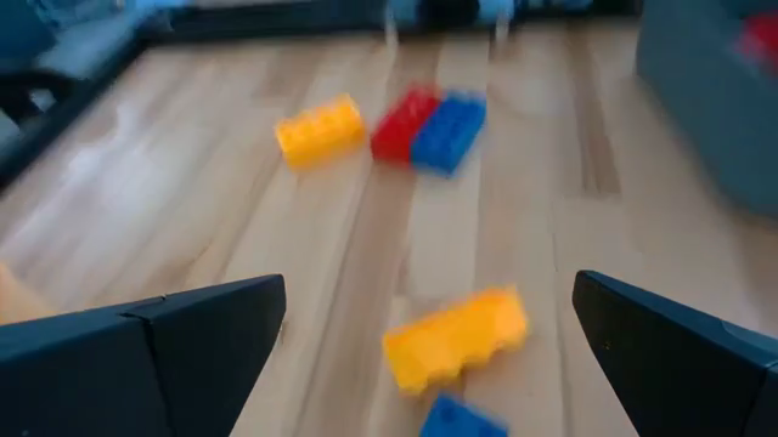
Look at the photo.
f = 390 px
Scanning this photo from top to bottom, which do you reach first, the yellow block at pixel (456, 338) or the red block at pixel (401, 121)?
The red block

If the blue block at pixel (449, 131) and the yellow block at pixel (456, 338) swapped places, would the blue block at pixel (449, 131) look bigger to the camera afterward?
Yes

